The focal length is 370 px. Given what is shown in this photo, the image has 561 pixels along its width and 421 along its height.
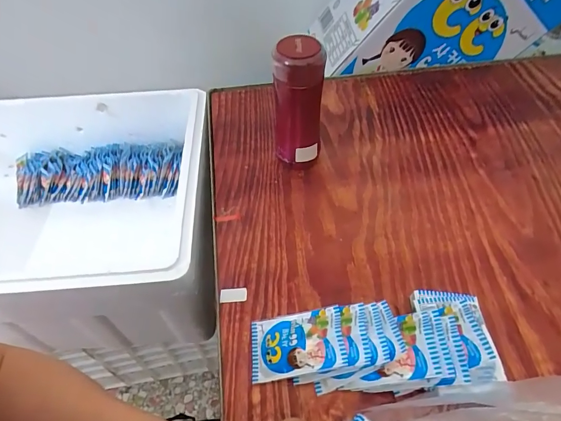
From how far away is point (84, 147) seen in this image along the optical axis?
769mm

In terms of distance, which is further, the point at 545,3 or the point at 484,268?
the point at 545,3

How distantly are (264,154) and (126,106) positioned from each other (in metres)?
0.305

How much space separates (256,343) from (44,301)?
27.5 cm

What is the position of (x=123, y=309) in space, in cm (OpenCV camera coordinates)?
(-21.2, 13.4, 49.3)

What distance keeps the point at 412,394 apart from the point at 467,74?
0.636 metres

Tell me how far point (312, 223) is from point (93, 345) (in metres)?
0.392

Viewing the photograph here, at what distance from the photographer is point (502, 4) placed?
0.662 meters

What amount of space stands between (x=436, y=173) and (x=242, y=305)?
353mm

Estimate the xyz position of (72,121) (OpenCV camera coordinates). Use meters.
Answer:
(-0.414, -0.177, 0.729)

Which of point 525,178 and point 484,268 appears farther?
point 525,178

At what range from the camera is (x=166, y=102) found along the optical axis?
2.288ft

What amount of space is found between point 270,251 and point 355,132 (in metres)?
0.268

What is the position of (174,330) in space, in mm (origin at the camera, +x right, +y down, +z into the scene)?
(-164, 185, 566)

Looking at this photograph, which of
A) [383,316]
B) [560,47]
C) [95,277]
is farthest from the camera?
[560,47]

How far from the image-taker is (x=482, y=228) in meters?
0.501

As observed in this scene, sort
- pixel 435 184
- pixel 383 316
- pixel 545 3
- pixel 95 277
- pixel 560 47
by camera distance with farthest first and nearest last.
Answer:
pixel 560 47
pixel 545 3
pixel 435 184
pixel 95 277
pixel 383 316

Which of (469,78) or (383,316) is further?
(469,78)

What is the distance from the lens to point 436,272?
1.508 feet

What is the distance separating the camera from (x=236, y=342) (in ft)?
1.350

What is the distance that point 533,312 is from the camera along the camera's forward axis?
427 mm

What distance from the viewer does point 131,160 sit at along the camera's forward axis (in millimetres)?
749

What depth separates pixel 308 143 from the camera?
0.538 meters
